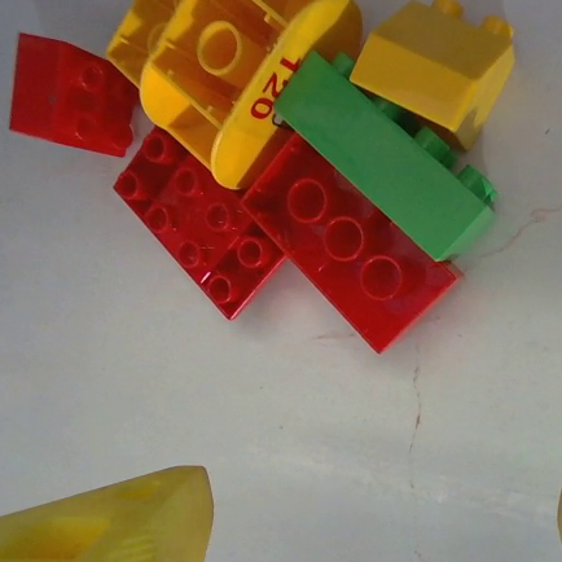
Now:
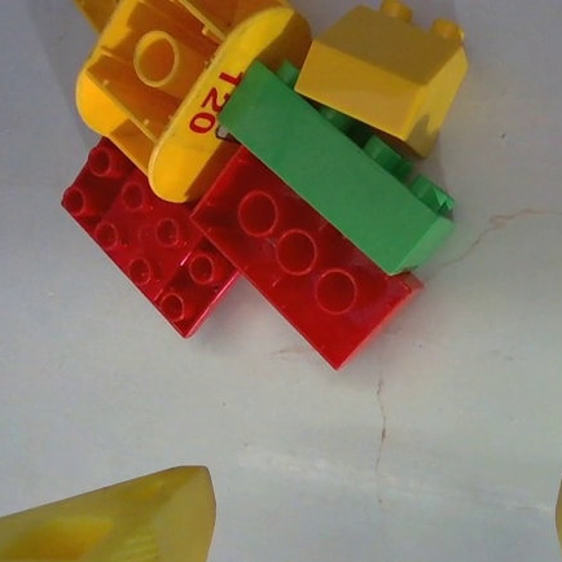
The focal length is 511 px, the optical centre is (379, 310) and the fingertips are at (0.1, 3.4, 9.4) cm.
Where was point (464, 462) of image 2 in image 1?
[495, 454]
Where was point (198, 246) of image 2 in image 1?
[247, 231]
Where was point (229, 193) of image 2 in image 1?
[280, 180]
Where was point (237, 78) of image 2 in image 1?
[295, 65]
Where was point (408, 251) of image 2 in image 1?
[455, 238]
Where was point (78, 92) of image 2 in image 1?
[142, 83]
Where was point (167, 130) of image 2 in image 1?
[231, 114]
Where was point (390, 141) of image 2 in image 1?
[440, 132]
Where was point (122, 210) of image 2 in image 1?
[174, 194]
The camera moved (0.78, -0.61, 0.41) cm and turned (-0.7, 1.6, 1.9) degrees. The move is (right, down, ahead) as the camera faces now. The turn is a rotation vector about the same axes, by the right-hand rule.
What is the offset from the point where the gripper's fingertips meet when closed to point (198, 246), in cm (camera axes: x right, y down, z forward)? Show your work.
In image 1: (247, 231)
Lens distortion: small
With the camera's turn undone = (247, 231) rotated by (0.7, -1.6, -1.9) degrees = (229, 229)
Parallax in x = 229 - 198 = 31 px
Pixels from centre = 229 - 379 = -150 px
Depth = (focal length · move right - pixels from centre · move ahead) / parallax = (511 · 0.78 - (-150) · 0.41) / 31 = (398.58 - (-61.5)) / 31 = 460.08 / 31 = 14.8 cm
Right of the camera = (x - centre x) · depth / focal length = (198 - 379) · 14.8 / 511 = -5.2 cm
Down from the camera = (y - centre y) · depth / focal length = (246 - 310) · 14.8 / 511 = -1.9 cm
Offset = (right, down, depth) - fingertips = (-5.2, -1.9, 14.8) - (0.1, 3.4, 9.4) = (-5.3, -5.3, 5.4) cm
Between the fingers? no
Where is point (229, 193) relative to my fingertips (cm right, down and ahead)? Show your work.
In image 1: (280, 180)
Lens distortion: small
With the camera's turn undone = (280, 180) rotated by (0.7, -1.6, -1.9) degrees = (260, 176)
Parallax in x = 260 - 229 = 31 px
Pixels from centre = 260 - 379 = -119 px
Depth = (focal length · move right - pixels from centre · move ahead) / parallax = (511 · 0.78 - (-119) · 0.41) / 31 = (398.58 - (-48.79)) / 31 = 447.37 / 31 = 14.4 cm
Right of the camera = (x - centre x) · depth / focal length = (229 - 379) · 14.4 / 511 = -4.2 cm
Down from the camera = (y - centre y) · depth / focal length = (193 - 310) · 14.4 / 511 = -3.3 cm
Offset = (right, down, depth) - fingertips = (-4.2, -3.3, 14.4) - (0.1, 3.4, 9.4) = (-4.3, -6.7, 5.0) cm
Between the fingers? no
